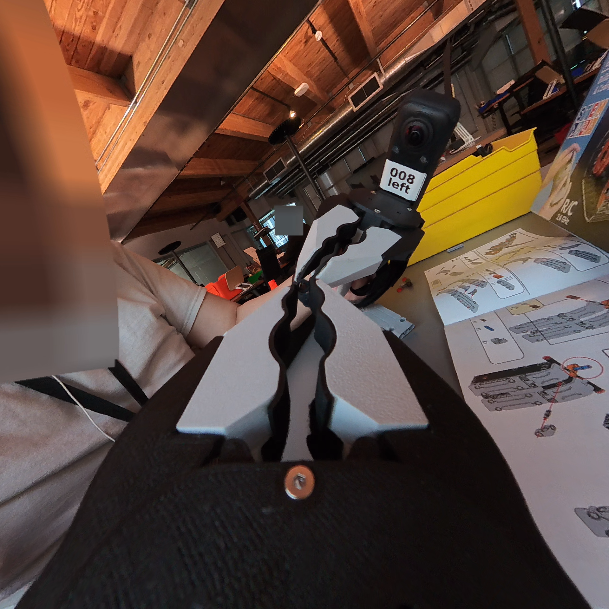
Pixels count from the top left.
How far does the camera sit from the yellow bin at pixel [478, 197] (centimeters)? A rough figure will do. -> 37
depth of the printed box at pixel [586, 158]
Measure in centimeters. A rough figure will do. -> 20
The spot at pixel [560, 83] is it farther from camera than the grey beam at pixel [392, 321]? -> yep
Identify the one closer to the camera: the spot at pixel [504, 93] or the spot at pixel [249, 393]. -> spot at pixel [249, 393]
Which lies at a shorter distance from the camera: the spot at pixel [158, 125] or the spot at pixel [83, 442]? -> spot at pixel [83, 442]
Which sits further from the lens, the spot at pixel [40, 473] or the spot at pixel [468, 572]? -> spot at pixel [40, 473]
